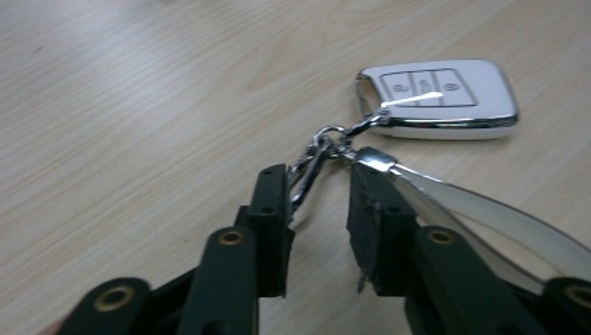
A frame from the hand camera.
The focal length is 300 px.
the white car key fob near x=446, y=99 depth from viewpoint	12.9 centimetres
